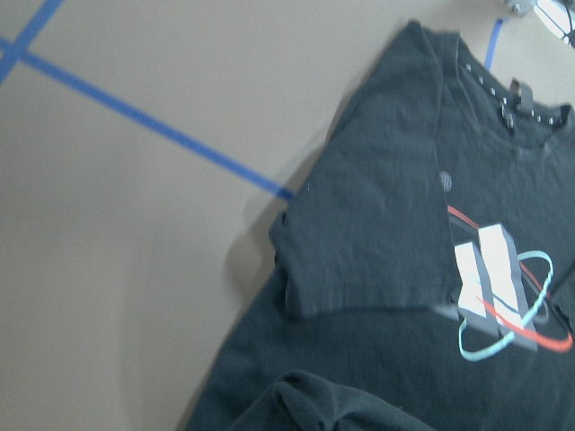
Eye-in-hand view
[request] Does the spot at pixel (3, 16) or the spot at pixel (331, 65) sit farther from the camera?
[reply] The spot at pixel (331, 65)
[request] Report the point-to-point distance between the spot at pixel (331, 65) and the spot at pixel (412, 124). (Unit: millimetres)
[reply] 99mm
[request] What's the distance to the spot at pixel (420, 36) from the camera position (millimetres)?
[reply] 441mm
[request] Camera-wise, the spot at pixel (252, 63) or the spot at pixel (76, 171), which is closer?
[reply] The spot at pixel (76, 171)
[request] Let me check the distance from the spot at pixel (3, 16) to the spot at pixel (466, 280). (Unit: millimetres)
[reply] 446mm
